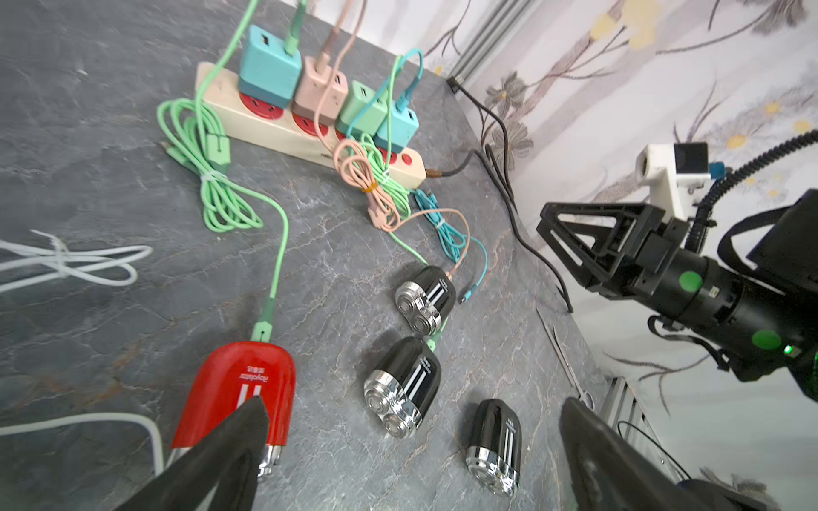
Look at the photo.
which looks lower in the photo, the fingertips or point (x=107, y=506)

point (x=107, y=506)

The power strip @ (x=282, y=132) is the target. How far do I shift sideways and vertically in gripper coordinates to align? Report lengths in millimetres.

left 125 mm, then up 61 mm

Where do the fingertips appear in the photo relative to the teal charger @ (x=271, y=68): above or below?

below

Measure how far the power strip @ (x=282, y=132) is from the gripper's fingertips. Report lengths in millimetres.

265 mm

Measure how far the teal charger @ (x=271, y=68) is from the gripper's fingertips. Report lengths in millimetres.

268 mm

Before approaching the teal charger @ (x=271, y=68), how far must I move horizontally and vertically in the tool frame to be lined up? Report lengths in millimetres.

left 120 mm, then up 109 mm

